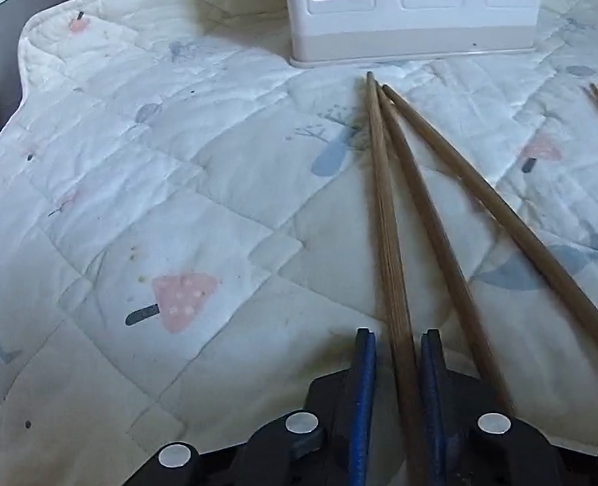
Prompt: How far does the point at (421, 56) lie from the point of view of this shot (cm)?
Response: Around 25.9 cm.

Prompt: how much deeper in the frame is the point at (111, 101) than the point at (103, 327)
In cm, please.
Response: Around 14.2 cm.

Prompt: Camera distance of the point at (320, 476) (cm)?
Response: Around 6.5 cm.

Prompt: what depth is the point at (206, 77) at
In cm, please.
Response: Around 28.2 cm.

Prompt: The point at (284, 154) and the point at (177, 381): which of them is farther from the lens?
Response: The point at (284, 154).

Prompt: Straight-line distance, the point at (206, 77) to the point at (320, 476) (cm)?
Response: Around 27.9 cm.

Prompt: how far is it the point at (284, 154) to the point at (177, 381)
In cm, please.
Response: Around 11.7 cm.

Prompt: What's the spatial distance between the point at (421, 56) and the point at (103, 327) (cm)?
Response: Around 25.1 cm.

